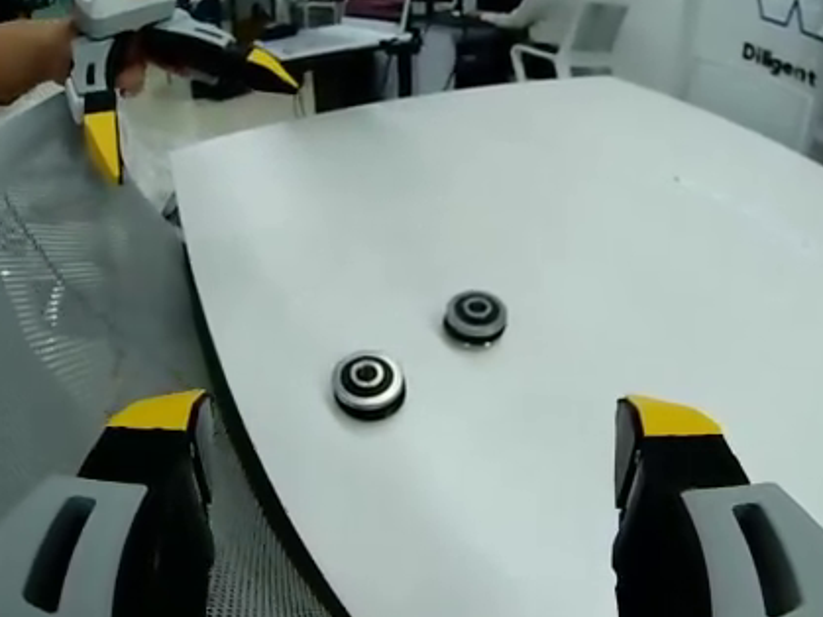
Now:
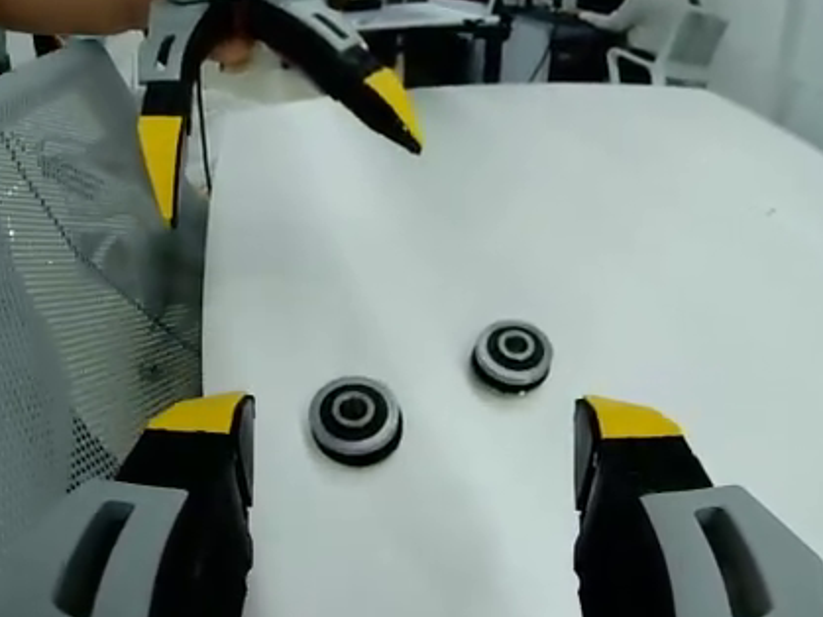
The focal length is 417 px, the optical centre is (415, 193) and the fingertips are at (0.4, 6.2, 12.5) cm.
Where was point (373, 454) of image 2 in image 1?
[385, 408]
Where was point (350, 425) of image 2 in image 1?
[366, 386]
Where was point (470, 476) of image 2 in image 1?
[462, 411]
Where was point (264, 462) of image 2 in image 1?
[285, 428]
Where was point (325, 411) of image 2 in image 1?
[345, 377]
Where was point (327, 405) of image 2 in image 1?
[346, 372]
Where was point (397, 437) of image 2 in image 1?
[403, 392]
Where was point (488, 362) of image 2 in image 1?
[457, 323]
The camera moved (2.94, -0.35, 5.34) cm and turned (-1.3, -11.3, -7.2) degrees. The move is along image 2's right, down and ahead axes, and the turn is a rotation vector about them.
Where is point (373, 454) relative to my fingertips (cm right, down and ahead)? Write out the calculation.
Match in image 1: (385, 408)
Lens distortion: large, but it mostly cancels out here
Without the rotation = (385, 408) rotated by (1.3, 11.3, 7.2) degrees = (441, 396)
Shift in x = 441 - 373 = 68 px
Pixels from centre = 441 - 415 = 26 px
Depth = (focal length * move right - pixels from centre * move ahead) / shift = (417 * 2.94 - 26 * 5.34) / 68 = (1225.98 - 138.84) / 68 = 1087.14 / 68 = 16.0 cm
Right of the camera: about -1.9 cm
Down from the camera: about 11.7 cm
From the fingertips = (right, down, depth) - fingertips = (-1.9, 11.7, 16.0) - (0.4, 6.2, 12.5) = (-2.3, 5.5, 3.5) cm
Between the fingers? no
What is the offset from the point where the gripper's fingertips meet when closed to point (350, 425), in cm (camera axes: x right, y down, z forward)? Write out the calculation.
Match in image 1: (366, 386)
Lens distortion: large, but it mostly cancels out here
Without the rotation = (366, 386) rotated by (1.3, 11.3, 7.2) degrees = (426, 371)
Shift in x = 426 - 350 = 76 px
Pixels from centre = 426 - 415 = 11 px
Depth = (focal length * move right - pixels from centre * move ahead) / shift = (417 * 2.94 - 11 * 5.34) / 76 = (1225.98 - 58.74) / 76 = 1167.24 / 76 = 15.4 cm
Right of the camera: about -2.7 cm
Down from the camera: about 9.7 cm
From the fingertips = (right, down, depth) - fingertips = (-2.7, 9.7, 15.4) - (0.4, 6.2, 12.5) = (-3.1, 3.5, 2.9) cm
Between the fingers? no
